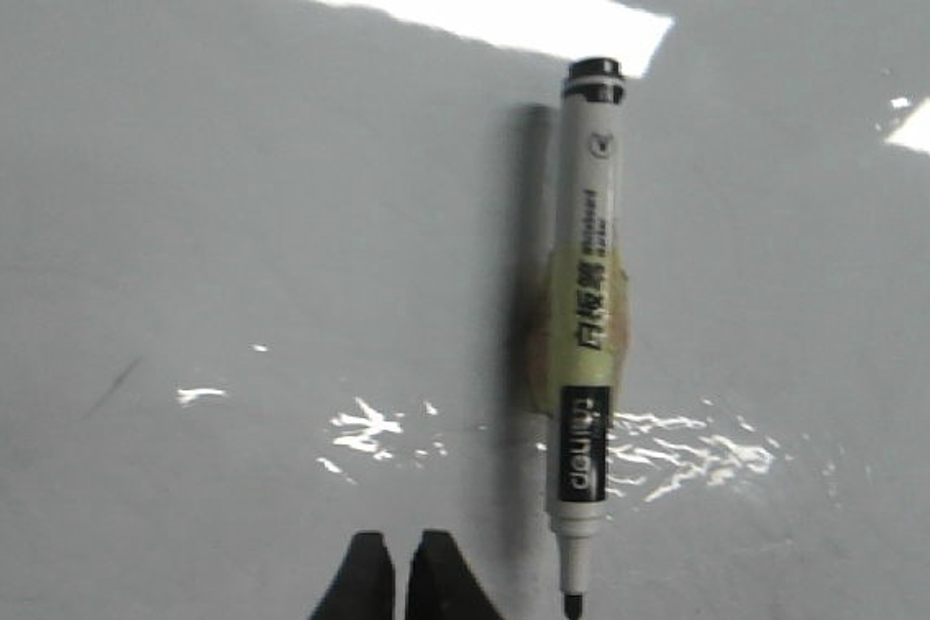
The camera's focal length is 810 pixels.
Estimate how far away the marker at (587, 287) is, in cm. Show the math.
Physical span: about 13.8 cm
Endpoints: (580, 616), (592, 60)
Span in pixels = sqrt((592 - 580)^2 + (616 - 60)^2) = 556 px
Depth = focal length * physical span / span in pixels = 810 * 13.8 / 556 = 20.1 cm
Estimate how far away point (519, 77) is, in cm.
21.6
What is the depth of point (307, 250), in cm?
19.9
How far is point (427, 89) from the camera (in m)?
0.21
